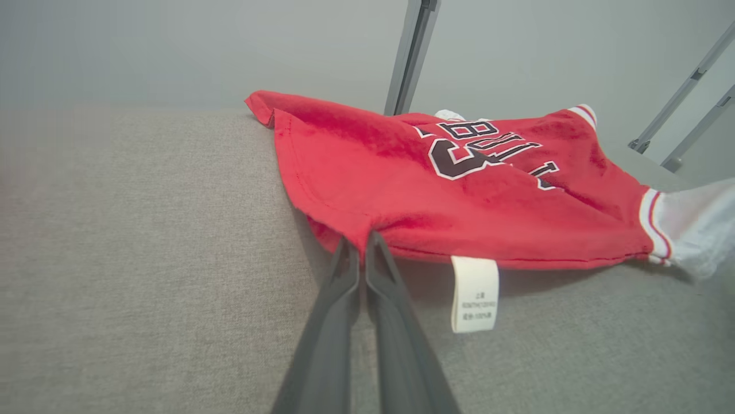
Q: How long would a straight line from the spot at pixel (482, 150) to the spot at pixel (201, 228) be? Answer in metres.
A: 0.241
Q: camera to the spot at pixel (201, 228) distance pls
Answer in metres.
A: 0.175
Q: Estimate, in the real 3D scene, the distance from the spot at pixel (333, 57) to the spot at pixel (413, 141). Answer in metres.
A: 0.406
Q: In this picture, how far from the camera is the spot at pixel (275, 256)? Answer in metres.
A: 0.169
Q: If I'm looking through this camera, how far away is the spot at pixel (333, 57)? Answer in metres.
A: 0.561
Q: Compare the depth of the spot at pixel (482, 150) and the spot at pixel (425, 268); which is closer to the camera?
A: spot at pixel (425, 268)
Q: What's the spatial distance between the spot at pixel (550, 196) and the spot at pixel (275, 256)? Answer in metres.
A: 0.225
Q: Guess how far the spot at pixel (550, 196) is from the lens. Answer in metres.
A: 0.238
